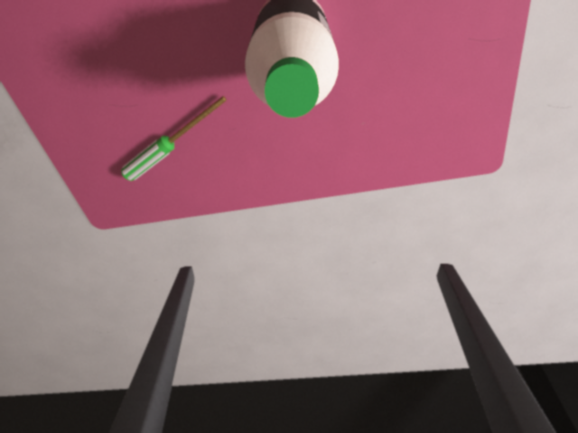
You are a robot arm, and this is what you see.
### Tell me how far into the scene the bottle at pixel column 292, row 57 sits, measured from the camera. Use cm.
From the lens, the bottle at pixel column 292, row 57 is about 21.7 centimetres away.

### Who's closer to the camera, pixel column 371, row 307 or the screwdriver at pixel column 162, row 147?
From the camera's viewpoint, the closer of pixel column 371, row 307 and the screwdriver at pixel column 162, row 147 is the screwdriver at pixel column 162, row 147.

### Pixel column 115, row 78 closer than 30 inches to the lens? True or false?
true

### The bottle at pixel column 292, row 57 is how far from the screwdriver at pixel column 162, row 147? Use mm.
The screwdriver at pixel column 162, row 147 and the bottle at pixel column 292, row 57 sit about 197 millimetres from each other.

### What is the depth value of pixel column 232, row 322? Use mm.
Pixel column 232, row 322 has a depth from the camera of 563 millimetres.

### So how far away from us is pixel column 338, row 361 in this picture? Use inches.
Looking through the camera, pixel column 338, row 361 is about 24.5 inches away.

